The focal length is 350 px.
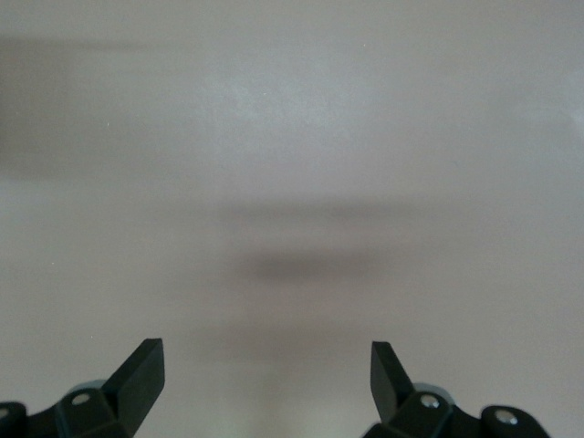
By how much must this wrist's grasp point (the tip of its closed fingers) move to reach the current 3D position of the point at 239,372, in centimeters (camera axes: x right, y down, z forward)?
(-8.4, 20.3, 44.3)

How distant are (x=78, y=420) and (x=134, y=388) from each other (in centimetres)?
2.5

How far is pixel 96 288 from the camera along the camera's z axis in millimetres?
579

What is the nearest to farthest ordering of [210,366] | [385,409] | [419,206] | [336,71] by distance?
[385,409]
[336,71]
[419,206]
[210,366]

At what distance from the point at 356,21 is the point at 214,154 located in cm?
28.3

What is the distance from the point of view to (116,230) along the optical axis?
22.10 inches

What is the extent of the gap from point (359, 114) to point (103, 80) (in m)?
0.384

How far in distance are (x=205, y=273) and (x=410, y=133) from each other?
1.274 feet

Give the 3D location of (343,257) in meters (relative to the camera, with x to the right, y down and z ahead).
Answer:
(0.079, 0.060, 0.569)

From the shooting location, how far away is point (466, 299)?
58.2 centimetres

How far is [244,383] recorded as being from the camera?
61.1cm

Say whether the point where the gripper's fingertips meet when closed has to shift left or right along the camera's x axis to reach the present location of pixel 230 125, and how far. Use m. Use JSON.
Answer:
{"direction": "left", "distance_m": 0.086}

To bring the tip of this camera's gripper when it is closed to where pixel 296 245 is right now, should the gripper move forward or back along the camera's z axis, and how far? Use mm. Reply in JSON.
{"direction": "forward", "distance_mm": 402}

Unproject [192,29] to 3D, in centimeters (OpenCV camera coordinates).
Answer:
(-14.8, -27.6, 50.7)

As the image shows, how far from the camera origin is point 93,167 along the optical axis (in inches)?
21.39

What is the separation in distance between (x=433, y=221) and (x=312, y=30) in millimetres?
341

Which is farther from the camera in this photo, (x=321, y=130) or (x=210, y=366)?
(x=210, y=366)

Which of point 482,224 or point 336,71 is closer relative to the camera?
point 336,71

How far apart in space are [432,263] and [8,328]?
0.716 meters

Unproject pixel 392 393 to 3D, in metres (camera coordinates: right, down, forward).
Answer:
(0.032, 0.057, 0.115)

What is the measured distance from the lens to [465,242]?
564mm

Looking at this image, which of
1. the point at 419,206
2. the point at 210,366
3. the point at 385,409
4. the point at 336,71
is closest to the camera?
the point at 385,409

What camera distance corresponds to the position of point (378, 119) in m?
0.530

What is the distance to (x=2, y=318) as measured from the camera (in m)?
0.589

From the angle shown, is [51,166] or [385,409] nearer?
[385,409]

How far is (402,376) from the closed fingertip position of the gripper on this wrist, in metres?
0.066

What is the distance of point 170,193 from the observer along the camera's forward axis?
0.550 metres
